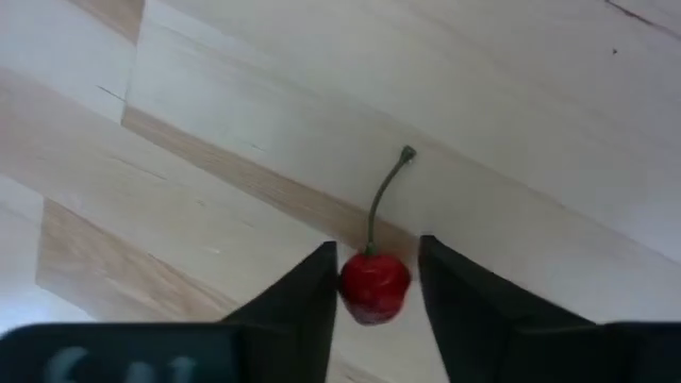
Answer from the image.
[request] I'd like the distance from the camera to pixel <628, 345>. Report lengths in centimeters. Reply in plain English.
[reply] Approximately 3.6 centimeters.
[request] Range to the cherry seen at <374, 287>? Report lengths in centimeters. Reply in plain English.
[reply] Maybe 9.3 centimeters.
[request] Quick check: how far is the cherry seen at <374, 287> from pixel <581, 97>? Report lengths in centimeters. Reply in plain English.
[reply] Roughly 7.1 centimeters in a straight line.
